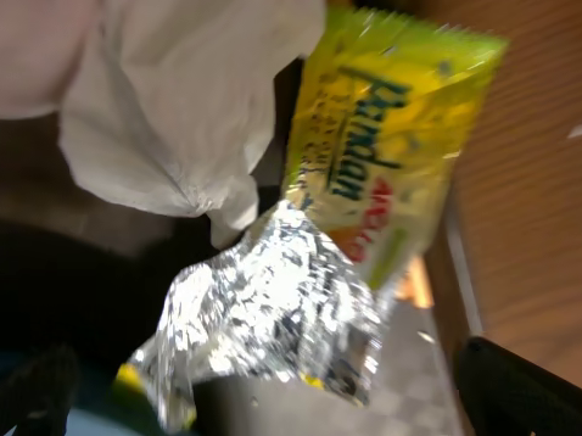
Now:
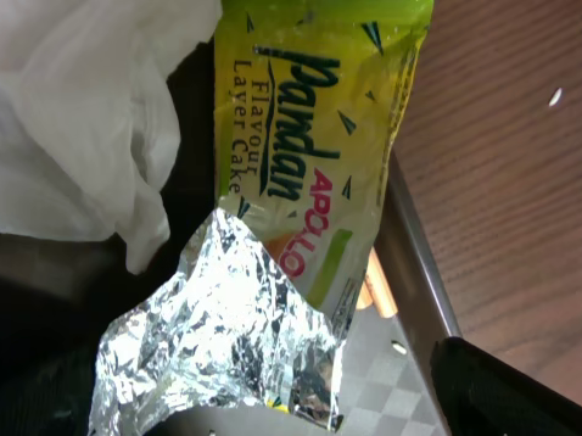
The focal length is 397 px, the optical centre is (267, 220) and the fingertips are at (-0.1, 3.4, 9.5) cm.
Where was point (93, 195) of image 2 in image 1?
[196, 177]
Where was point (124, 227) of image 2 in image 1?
[217, 207]
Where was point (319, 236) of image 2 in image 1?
[379, 233]
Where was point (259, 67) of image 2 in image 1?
[340, 84]
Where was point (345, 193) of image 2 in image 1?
[403, 199]
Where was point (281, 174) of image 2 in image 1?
[346, 177]
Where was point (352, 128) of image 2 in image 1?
[416, 145]
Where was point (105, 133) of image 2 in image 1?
[217, 126]
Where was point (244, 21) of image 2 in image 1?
[334, 44]
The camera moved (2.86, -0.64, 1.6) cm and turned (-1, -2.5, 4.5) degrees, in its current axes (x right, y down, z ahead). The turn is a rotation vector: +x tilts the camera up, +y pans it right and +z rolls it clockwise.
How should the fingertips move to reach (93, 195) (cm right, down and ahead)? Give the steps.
Same point in image 1: (196, 177)
Lens distortion: small
Without the rotation = (196, 177) rotated by (1, 2.5, -4.5) degrees = (210, 175)
Parallax in x = 210 - 93 = 117 px
Pixels from centre = 210 - 267 = -57 px
Depth = (focal length * move right - pixels from centre * move ahead) / parallax = (397 * 2.86 - (-57) * 1.6) / 117 = (1135.42 - (-91.2)) / 117 = 1226.62 / 117 = 10.5 cm
Right of the camera = (x - centre x) * depth / focal length = (93 - 267) * 10.5 / 397 = -4.6 cm
Down from the camera = (y - centre y) * depth / focal length = (195 - 220) * 10.5 / 397 = -0.7 cm
From the fingertips = (right, down, depth) - fingertips = (-4.6, -0.7, 10.5) - (-0.1, 3.4, 9.5) = (-4.5, -4.1, 1.0) cm
Between the fingers? no
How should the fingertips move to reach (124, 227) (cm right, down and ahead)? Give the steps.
Same point in image 1: (217, 207)
Lens distortion: small
Without the rotation = (217, 207) rotated by (1, 2.5, -4.5) degrees = (233, 203)
Parallax in x = 233 - 124 = 109 px
Pixels from centre = 233 - 267 = -34 px
Depth = (focal length * move right - pixels from centre * move ahead) / parallax = (397 * 2.86 - (-34) * 1.6) / 109 = (1135.42 - (-54.4)) / 109 = 1189.82 / 109 = 10.9 cm
Right of the camera = (x - centre x) * depth / focal length = (124 - 267) * 10.9 / 397 = -3.9 cm
Down from the camera = (y - centre y) * depth / focal length = (227 - 220) * 10.9 / 397 = 0.2 cm
From the fingertips = (right, down, depth) - fingertips = (-3.9, 0.2, 10.9) - (-0.1, 3.4, 9.5) = (-3.8, -3.2, 1.4) cm
Between the fingers? no
